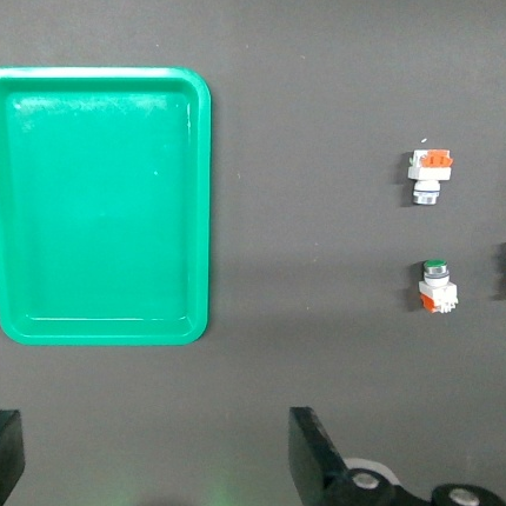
> fingertips to the green tray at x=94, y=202, forward component along the approach axis only, in millimetres?
409 mm.
> Is the gripper to the left of the green tray in the image?
No.
> From the end effector's own viewpoint, up or down to point at the green tray?
Up.
